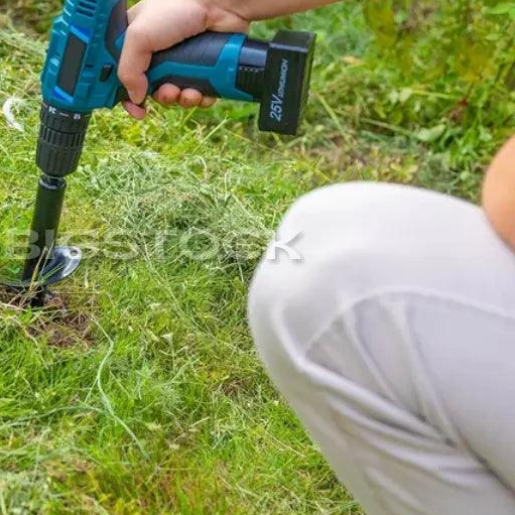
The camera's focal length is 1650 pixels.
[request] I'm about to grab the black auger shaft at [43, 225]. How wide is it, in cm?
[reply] 2.4 cm
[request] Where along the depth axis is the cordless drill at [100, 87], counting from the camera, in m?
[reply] 1.346 m
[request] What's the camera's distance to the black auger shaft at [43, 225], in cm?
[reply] 145.2 cm
